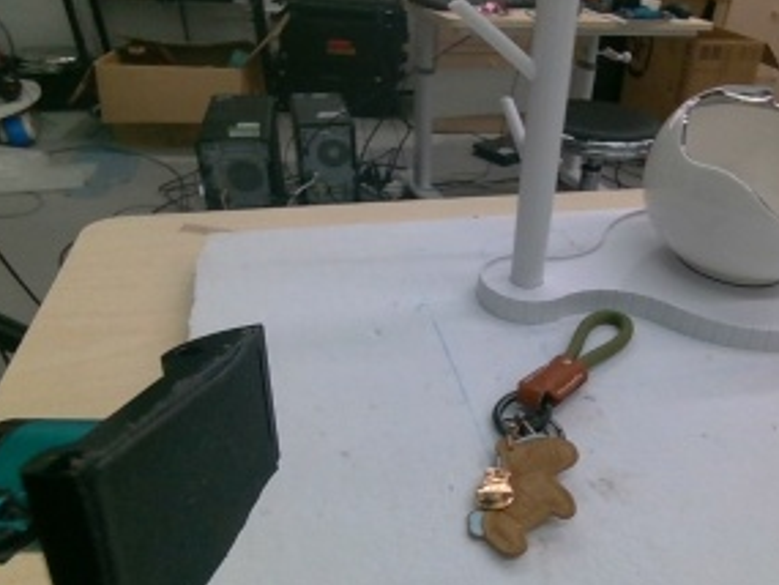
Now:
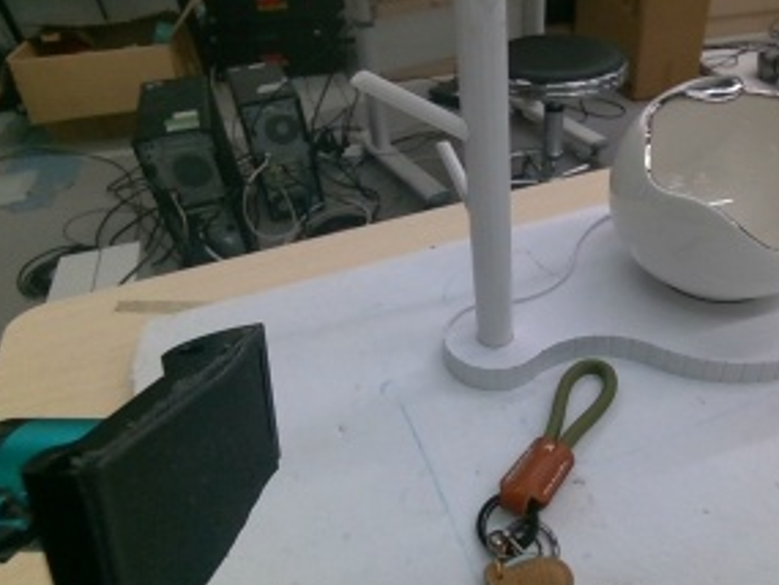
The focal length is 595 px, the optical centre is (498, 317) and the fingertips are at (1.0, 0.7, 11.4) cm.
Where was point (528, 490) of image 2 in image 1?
[544, 388]
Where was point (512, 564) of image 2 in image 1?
[523, 441]
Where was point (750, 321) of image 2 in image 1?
[761, 301]
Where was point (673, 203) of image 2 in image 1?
[702, 178]
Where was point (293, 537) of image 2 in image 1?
[325, 400]
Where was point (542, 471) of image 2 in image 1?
[559, 377]
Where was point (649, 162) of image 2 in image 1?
[684, 140]
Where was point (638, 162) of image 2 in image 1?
[673, 144]
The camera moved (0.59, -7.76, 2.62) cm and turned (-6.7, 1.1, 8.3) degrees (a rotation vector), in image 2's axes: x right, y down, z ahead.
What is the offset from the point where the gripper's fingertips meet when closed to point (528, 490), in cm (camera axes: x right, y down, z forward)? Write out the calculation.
In image 1: (544, 388)
Lens distortion: small
Without the rotation = (544, 388) rotated by (6.7, -1.1, -8.3) degrees = (537, 312)
Disparity in y = 312 − 490 = -178 px
Pixels from centre = 312 − 317 = -5 px
Depth = (focal length × move down − pixels from centre × move ahead) / disparity = (595 × (-7.76) − (-5) × 2.62) / (-178) = (-4617.2 − (-13.1)) / (-178) = -4604.1 / (-178) = 25.9 cm
Right of the camera = (x − centre x) × depth / focal length = (528 − 498) × 25.9 / 595 = 1.3 cm
Down from the camera = (y − centre y) × depth / focal length = (490 − 317) × 25.9 / 595 = 7.5 cm
From the fingertips = (right, down, depth) − fingertips = (1.3, 7.5, 25.9) − (1.0, 0.7, 11.4) = (0.3, 6.8, 14.5) cm
Between the fingers? no
